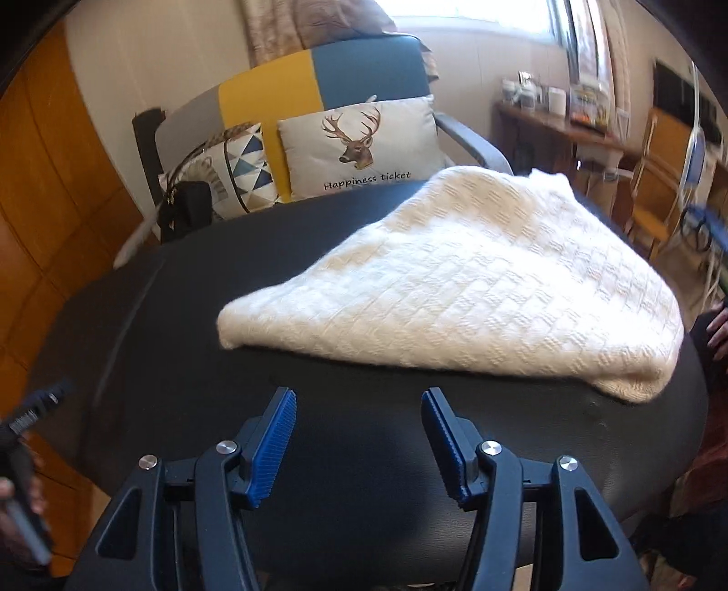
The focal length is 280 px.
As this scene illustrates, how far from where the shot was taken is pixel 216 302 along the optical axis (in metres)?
0.360

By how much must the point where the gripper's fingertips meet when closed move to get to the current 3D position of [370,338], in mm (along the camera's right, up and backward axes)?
(9, 17, -96)

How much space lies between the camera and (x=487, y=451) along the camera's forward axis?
7.2 centimetres

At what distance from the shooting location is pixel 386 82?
0.777 m

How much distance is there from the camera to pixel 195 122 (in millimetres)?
723

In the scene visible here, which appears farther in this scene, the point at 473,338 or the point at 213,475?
the point at 473,338

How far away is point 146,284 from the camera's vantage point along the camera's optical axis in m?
0.460

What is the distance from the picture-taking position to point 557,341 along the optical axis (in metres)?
0.177

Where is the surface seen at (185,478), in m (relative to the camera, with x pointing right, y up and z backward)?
(-0.053, -0.050, -0.062)

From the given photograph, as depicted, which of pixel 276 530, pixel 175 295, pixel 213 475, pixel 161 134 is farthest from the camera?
pixel 161 134

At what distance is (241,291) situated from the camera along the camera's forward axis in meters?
0.362

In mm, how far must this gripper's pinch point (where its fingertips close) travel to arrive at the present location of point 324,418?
118

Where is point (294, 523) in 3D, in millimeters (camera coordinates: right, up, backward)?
(-52, -168, -175)

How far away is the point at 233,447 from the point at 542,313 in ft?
0.737

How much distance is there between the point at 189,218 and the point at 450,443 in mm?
930

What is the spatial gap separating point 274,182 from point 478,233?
2.765 feet

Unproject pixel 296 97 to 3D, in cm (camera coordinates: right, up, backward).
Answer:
(-22.2, 78.7, -75.9)

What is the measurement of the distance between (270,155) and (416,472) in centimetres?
103.3

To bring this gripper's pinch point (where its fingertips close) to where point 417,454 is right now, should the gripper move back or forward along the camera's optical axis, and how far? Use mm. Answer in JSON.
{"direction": "forward", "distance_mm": 66}

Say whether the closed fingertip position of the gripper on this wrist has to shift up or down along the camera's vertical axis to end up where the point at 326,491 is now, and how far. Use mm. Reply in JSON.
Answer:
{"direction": "down", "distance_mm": 104}

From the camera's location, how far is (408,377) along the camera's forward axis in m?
0.239

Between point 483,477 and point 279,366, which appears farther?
point 279,366

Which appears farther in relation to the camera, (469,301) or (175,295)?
(175,295)

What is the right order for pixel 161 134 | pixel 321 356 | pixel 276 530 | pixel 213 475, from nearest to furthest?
pixel 213 475 → pixel 276 530 → pixel 321 356 → pixel 161 134

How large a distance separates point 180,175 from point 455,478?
3.573 ft

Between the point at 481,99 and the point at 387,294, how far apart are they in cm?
139.0

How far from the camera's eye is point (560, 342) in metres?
0.176
